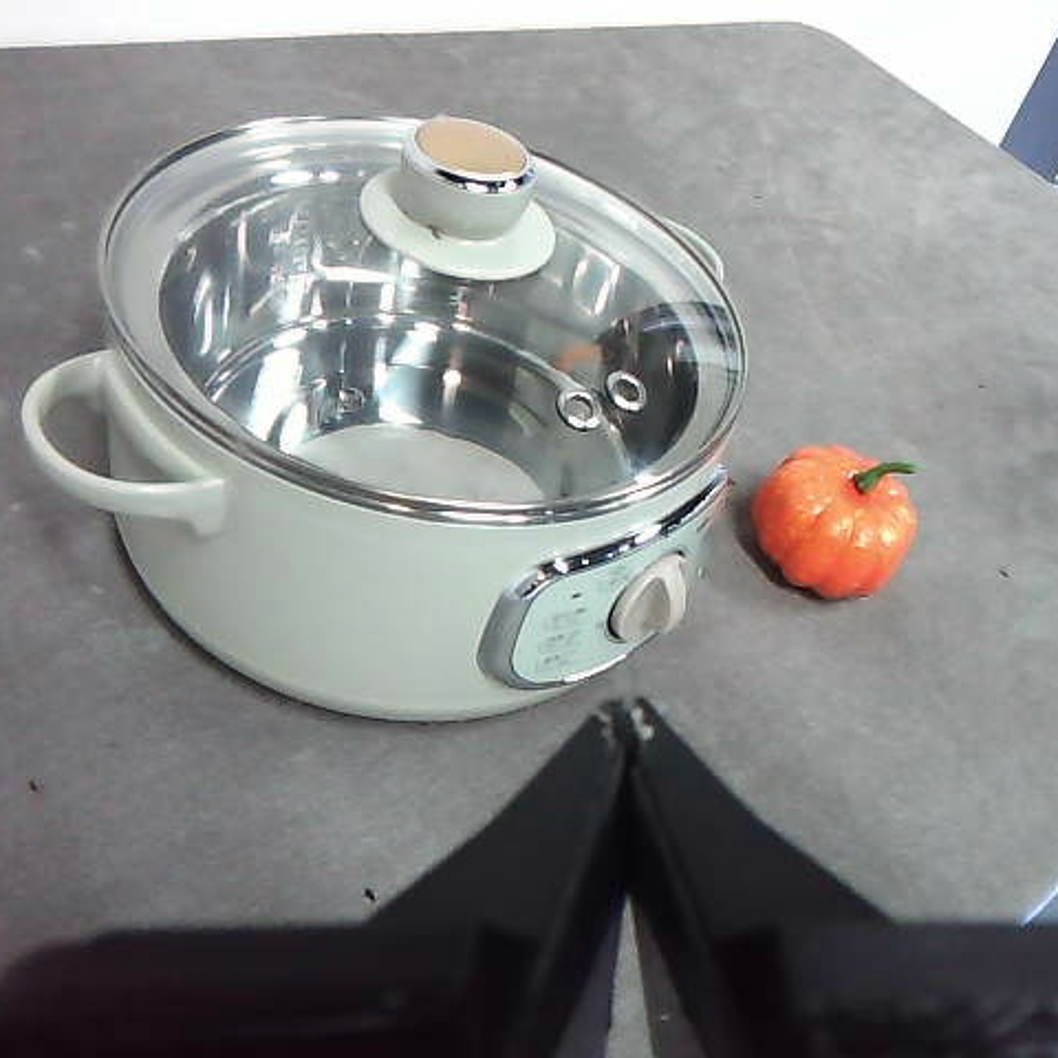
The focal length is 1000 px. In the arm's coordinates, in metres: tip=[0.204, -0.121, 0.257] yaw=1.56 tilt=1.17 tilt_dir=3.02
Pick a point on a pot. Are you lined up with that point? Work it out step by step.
Pot: at (415, 384)
Where the gripper would land if lowered vertically: below the image
Gap right in the image ≈ -0.058 m
Gap up in the image ≈ 0.337 m
Image right, in the arm's axes = (cos(yaw), sin(yaw)) = (cos(1.56), sin(1.56)) = (0.011, 1.000)
Image up, in the arm's axes = (-sin(yaw), cos(yaw)) = (-1.000, 0.011)
Move = gap right × image right + gap up × image up = -0.058 × (0.011, 1.000) + 0.337 × (-1.000, 0.011) = (-0.338, -0.054) m
Target = tip + move = (0.204, -0.121) + (-0.338, -0.054) = (-0.134, -0.175) m
Distance to move = √((-0.338)² + (-0.054)²) = 0.342 m
Lined up (within 0.02 m)? 0.342 ≥ 0.02, so no
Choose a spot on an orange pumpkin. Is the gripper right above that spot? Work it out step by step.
Orange pumpkin: at (836, 516)
Where the gripper would land if lowered vertically: below the image
Gap right in the image ≈ 0.155 m
Gap up in the image ≈ 0.279 m
Image right, in the arm's axes = (cos(yaw), sin(yaw)) = (cos(1.56), sin(1.56)) = (0.011, 1.000)
Image up, in the arm's axes = (-sin(yaw), cos(yaw)) = (-1.000, 0.011)
Move = gap right × image right + gap up × image up = 0.155 × (0.011, 1.000) + 0.279 × (-1.000, 0.011) = (-0.277, 0.158) m
Target = tip + move = (0.204, -0.121) + (-0.277, 0.158) = (-0.073, 0.037) m
Distance to move = √((-0.277)² + 0.158²) = 0.319 m
Lined up (within 0.02 m)? 0.319 ≥ 0.02, so no
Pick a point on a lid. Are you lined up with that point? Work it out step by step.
Lid: at (311, 318)
Where the gripper would land if lowered vertically: below the image
Gap right in the image ≈ -0.104 m
Gap up in the image ≈ 0.314 m
Image right, in the arm's axes = (cos(yaw), sin(yaw)) = (cos(1.56), sin(1.56)) = (0.011, 1.000)
Image up, in the arm's axes = (-sin(yaw), cos(yaw)) = (-1.000, 0.011)
Move = gap right × image right + gap up × image up = -0.104 × (0.011, 1.000) + 0.314 × (-1.000, 0.011) = (-0.315, -0.101) m
Target = tip + move = (0.204, -0.121) + (-0.315, -0.101) = (-0.111, -0.222) m
Distance to move = √((-0.315)² + (-0.101)²) = 0.331 m
Lined up (within 0.02 m)? 0.331 ≥ 0.02, so no
